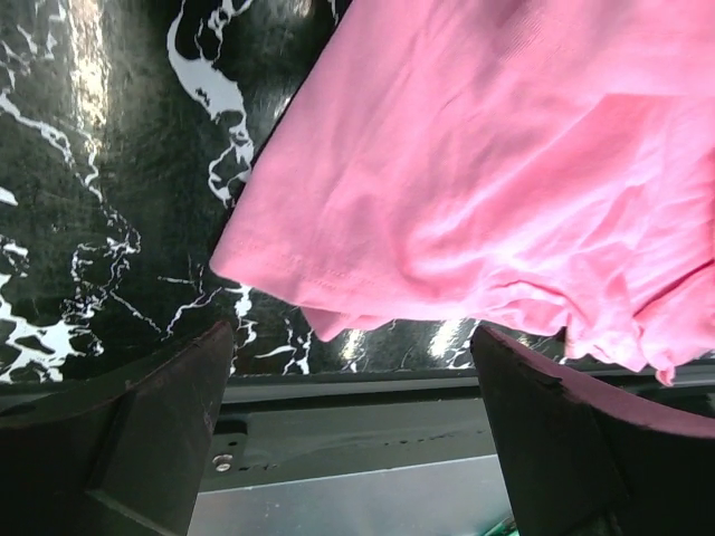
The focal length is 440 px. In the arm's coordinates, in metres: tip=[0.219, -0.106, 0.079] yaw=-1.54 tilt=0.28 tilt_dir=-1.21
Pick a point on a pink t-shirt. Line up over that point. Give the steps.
Pink t-shirt: at (499, 162)
Going straight down, the gripper lands at: (320, 227)
Error right in the picture ≈ 0.077 m
Error up in the picture ≈ 0.024 m
Picture right, in the arm's axes = (cos(yaw), sin(yaw)) = (cos(-1.54), sin(-1.54)) = (0.031, -1.000)
Picture up, in the arm's axes = (-sin(yaw), cos(yaw)) = (1.000, 0.031)
Move = error right * picture right + error up * picture up = 0.077 * (0.031, -1.000) + 0.024 * (1.000, 0.031) = (0.026, -0.076) m
Target = tip + move = (0.219, -0.106) + (0.026, -0.076) = (0.245, -0.182) m
Distance to move = sqrt(0.026^2 + (-0.076)^2) = 0.080 m
Lined up already (within 0.02 m)? 0.080 >= 0.02, so no
